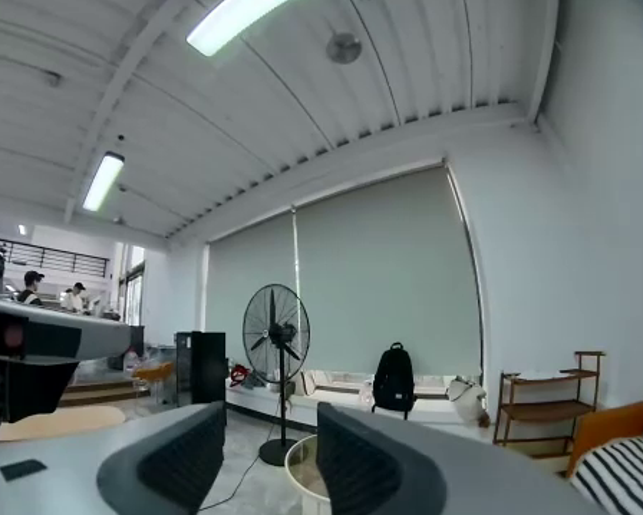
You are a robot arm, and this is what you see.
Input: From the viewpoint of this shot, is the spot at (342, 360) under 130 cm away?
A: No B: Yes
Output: A
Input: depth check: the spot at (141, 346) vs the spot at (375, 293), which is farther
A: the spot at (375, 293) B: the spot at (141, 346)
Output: B
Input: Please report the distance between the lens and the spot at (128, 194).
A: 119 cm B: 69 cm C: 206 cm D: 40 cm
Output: C
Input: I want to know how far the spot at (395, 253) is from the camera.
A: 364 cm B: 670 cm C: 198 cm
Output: C
